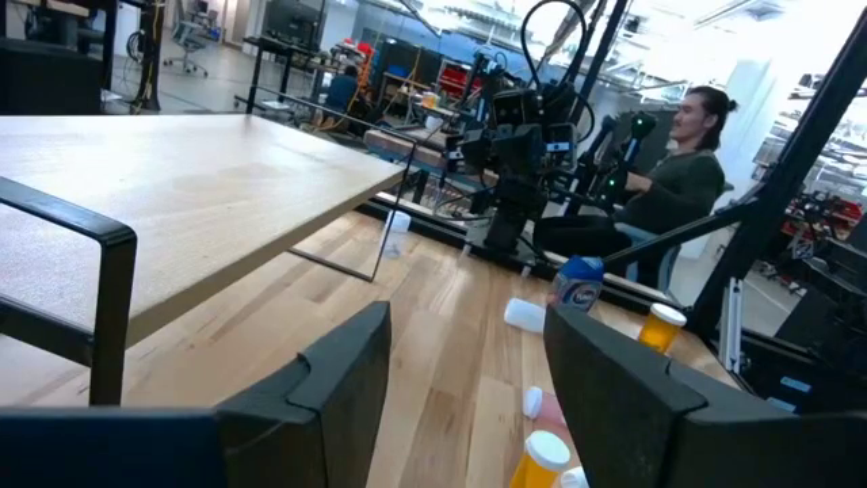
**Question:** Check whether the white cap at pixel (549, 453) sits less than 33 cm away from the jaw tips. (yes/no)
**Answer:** Yes

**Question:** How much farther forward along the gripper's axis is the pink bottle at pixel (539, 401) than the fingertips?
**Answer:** 22.0 cm

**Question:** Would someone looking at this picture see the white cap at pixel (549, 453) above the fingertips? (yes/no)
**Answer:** No

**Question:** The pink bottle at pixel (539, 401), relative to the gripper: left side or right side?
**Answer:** Right

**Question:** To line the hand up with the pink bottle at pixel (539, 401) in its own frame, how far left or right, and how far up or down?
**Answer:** 8.0 cm to the right, 20.3 cm down

